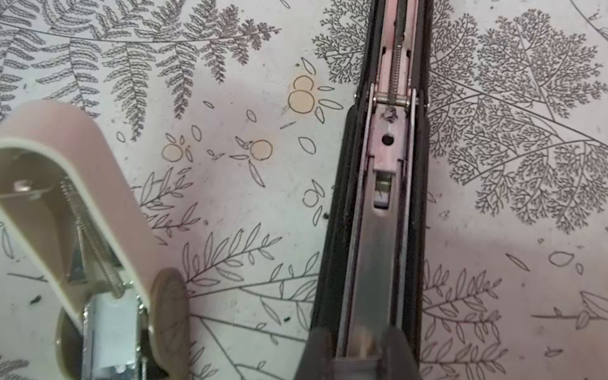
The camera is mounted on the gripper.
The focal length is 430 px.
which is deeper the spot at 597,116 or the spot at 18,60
I'd go with the spot at 18,60.
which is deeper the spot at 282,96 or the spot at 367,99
I'd go with the spot at 282,96.
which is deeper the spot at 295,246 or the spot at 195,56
I'd go with the spot at 195,56.
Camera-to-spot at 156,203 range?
I'd say 6.6 in.
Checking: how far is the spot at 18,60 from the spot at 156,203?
About 3.6 in.
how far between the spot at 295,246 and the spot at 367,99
It's about 2.1 in.
